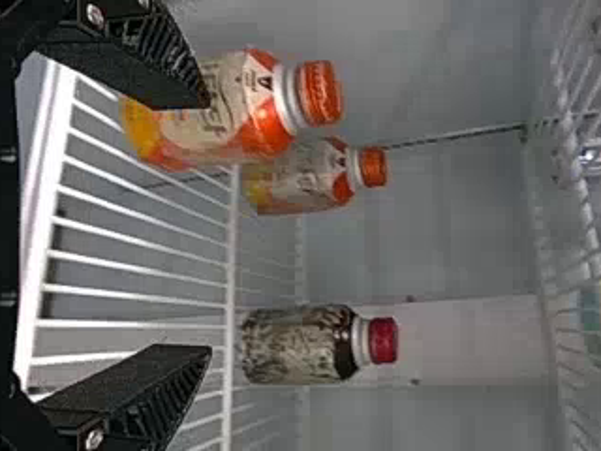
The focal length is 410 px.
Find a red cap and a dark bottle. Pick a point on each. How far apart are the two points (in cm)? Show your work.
Red cap: at (384, 329), depth ≈ 32.0 cm
Dark bottle: at (308, 344), depth ≈ 31.7 cm
Offset in the image plane ≈ 6.0 cm
Depth offset = 32.0 - 31.7 = 0.3 cm
Distance = √(offset in the image plane² + depth offset²) = √(6.0² + 0.3²) = 6.0 cm
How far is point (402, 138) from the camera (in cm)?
48.7
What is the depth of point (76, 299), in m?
0.621
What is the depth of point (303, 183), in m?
0.360
